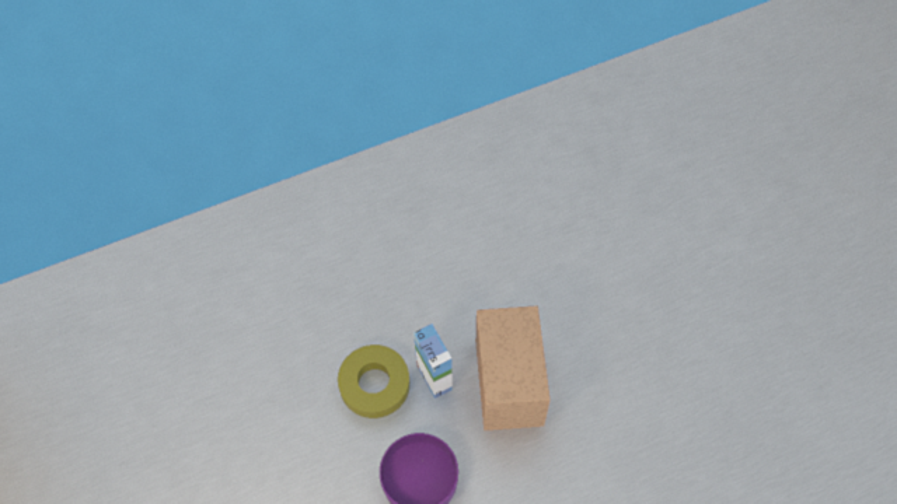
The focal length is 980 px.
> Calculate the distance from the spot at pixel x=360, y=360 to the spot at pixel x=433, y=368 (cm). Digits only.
10.2
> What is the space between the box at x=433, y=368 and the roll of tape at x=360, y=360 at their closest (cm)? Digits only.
1.1
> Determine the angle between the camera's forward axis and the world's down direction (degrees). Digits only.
28
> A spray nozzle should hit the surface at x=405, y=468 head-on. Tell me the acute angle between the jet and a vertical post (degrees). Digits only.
0
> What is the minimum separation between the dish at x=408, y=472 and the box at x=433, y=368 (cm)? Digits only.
4.4
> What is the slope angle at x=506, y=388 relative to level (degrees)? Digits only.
0
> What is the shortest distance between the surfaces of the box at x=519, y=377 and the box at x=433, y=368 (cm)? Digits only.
2.8
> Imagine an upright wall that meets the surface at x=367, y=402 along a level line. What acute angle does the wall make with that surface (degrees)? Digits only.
89
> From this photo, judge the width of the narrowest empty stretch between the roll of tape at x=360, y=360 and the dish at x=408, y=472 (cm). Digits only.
3.4
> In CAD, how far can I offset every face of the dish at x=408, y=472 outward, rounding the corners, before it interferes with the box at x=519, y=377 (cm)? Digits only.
4.0
